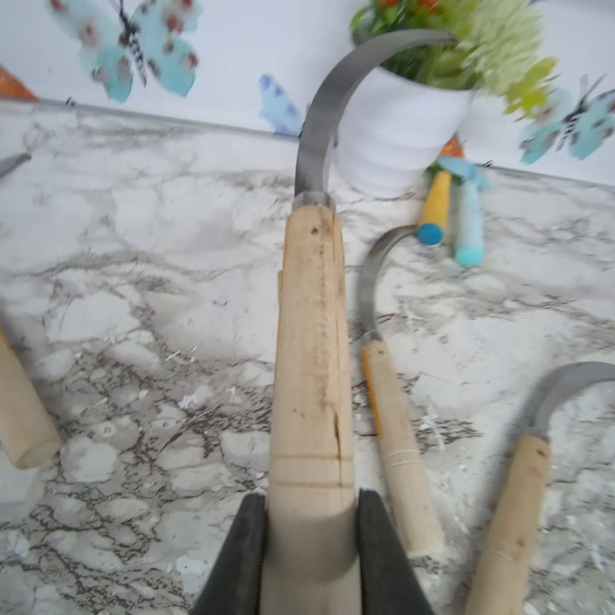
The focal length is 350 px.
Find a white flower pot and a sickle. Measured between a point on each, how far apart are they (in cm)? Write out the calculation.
White flower pot: pixel (397, 139), depth ≈ 30.6 cm
Sickle: pixel (310, 347), depth ≈ 9.3 cm
Difference in the image plane ≈ 17.4 cm
Depth difference = 30.6 - 9.3 = 21.3 cm
Straight-line distance = √(difference in the image plane² + depth difference²) = √(17.4² + 21.3²) = 27.5 cm
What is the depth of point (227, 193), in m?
0.349
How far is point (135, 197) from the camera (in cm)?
32.5
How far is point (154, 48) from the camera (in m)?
0.371
